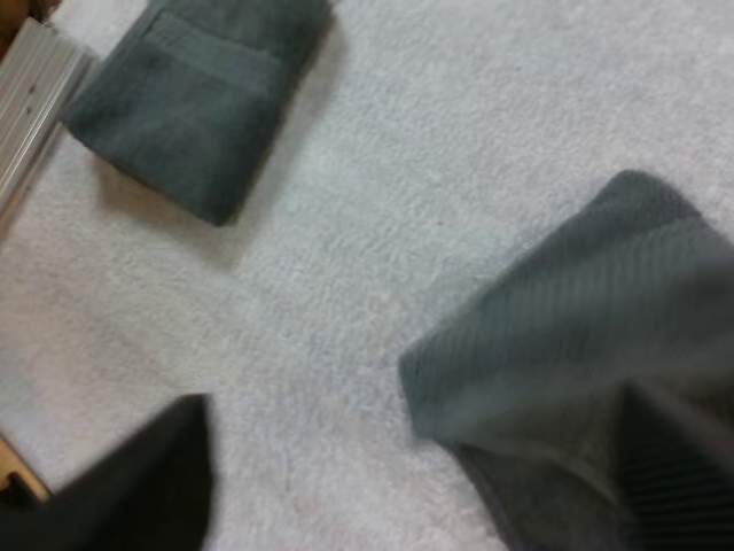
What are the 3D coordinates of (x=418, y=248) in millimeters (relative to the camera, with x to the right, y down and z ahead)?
(23, -21, 382)

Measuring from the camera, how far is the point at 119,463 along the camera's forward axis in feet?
0.31

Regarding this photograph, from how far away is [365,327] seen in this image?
38.8 cm

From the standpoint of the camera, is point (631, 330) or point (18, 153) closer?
point (631, 330)

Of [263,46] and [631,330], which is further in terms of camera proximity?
[263,46]

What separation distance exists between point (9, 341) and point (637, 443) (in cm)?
50.1

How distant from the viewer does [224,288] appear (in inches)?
17.23

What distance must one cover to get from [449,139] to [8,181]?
0.33 m

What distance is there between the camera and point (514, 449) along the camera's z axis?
327 millimetres

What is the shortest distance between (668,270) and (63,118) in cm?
38.3

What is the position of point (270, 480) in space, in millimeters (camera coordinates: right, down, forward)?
(-61, 112, 404)

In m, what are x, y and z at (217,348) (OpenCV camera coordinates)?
(-0.098, 0.038, 0.432)

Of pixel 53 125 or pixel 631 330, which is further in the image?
pixel 53 125

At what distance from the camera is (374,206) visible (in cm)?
39.8

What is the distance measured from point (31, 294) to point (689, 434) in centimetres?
49.9

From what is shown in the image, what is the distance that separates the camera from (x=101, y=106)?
1.493 ft

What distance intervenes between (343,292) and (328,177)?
0.231 feet

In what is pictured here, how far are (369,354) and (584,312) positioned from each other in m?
0.12

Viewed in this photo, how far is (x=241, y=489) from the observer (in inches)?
16.19

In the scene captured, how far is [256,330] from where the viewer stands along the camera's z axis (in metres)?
0.42

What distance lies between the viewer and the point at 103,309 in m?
0.47
